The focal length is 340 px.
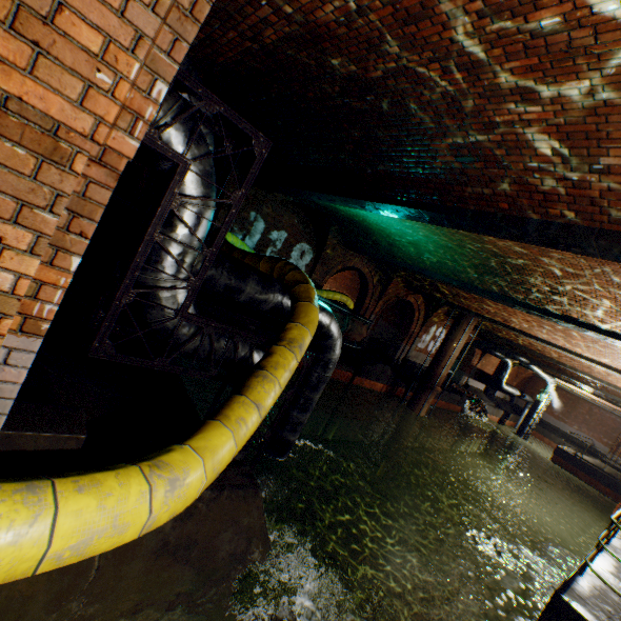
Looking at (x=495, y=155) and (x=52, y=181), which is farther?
(x=495, y=155)

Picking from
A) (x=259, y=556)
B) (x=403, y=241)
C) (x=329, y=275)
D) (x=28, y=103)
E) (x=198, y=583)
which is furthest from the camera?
(x=329, y=275)

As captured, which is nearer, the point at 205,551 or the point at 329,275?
the point at 205,551

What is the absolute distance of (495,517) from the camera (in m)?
20.7

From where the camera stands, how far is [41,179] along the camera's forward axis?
4.30 ft

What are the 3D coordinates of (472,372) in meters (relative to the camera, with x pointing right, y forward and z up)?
(13.64, 28.40, -5.15)

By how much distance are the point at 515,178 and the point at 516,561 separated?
2012 cm

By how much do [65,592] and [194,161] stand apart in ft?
10.8

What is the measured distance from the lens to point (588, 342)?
10.6 m

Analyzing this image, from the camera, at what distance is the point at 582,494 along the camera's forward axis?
76.7 ft

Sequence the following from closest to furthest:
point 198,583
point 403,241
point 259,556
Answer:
point 198,583 → point 259,556 → point 403,241

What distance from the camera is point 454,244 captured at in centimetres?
821

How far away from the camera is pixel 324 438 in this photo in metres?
16.8

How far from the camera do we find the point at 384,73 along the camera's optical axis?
3.65 metres

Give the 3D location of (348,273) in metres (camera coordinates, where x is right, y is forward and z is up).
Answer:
(3.08, 26.74, 3.01)

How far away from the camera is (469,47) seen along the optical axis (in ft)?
9.27

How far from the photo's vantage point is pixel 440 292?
15.2 metres

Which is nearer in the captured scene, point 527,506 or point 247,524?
point 247,524

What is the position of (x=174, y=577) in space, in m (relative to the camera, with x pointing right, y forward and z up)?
(-0.99, 2.50, -1.94)

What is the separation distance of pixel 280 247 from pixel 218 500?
11.8m

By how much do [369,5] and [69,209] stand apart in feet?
9.85

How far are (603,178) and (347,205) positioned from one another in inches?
199

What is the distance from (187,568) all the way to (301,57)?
5.35 meters
